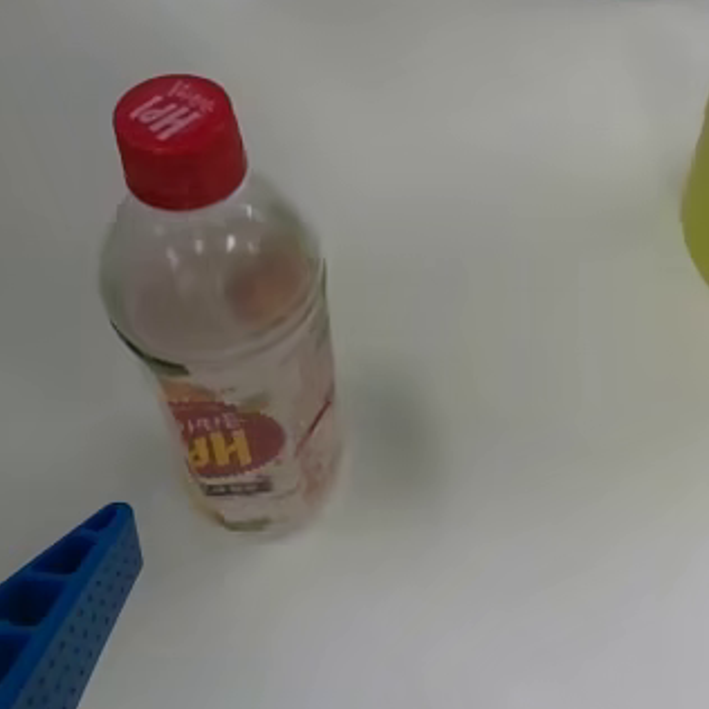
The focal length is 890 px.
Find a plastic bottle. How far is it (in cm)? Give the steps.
Position in the image: (225, 315)
Opposite edges: (131, 349), (319, 255)
Apparent size = √((319 − 131)² + (349 − 255)²) = 210 px
True size ≈ 6.1 cm
Depth = focal length × true size ÷ apparent size = 890 × 6.1 ÷ 210 = 25.9 cm
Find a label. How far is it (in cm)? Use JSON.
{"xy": [229, 443], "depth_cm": 30.6}
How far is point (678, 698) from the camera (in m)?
0.344
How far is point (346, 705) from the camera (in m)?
0.332
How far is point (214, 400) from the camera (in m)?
0.278
